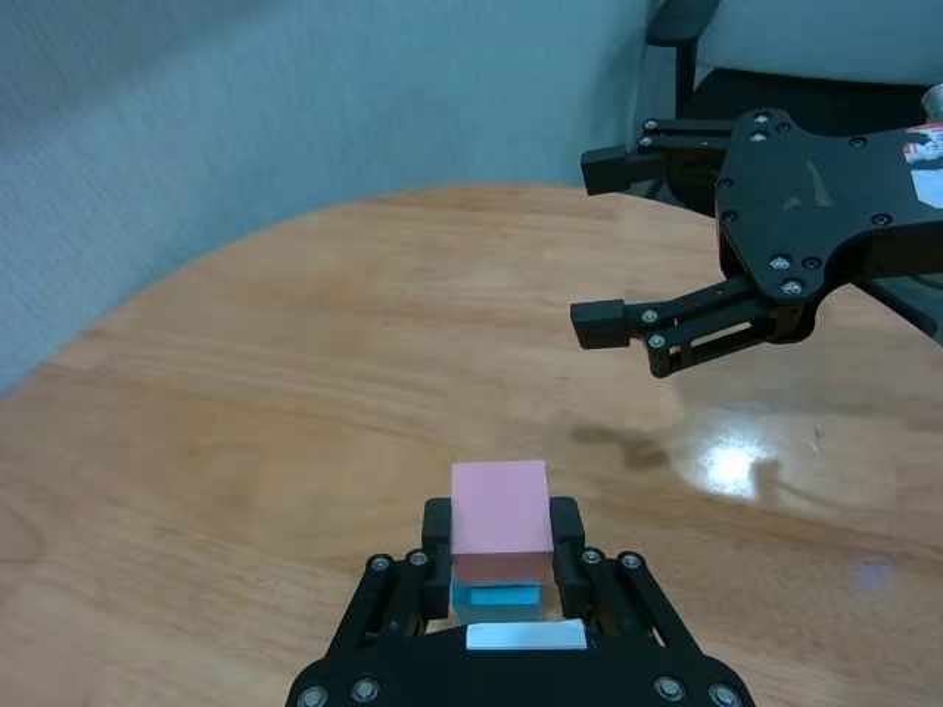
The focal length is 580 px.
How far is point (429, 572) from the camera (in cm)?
15.1
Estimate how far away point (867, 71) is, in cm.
103.0
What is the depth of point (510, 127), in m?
0.822
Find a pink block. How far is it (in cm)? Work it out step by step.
Location: (503, 538)
Edge pixels: (499, 462), (503, 583)
Span in pixels = √((503 − 499)² + (583 − 462)²) = 121 px
Physical span ≈ 3.8 cm
Depth = focal length × physical span / span in pixels = 580 × 3.8 / 121 = 18.2 cm
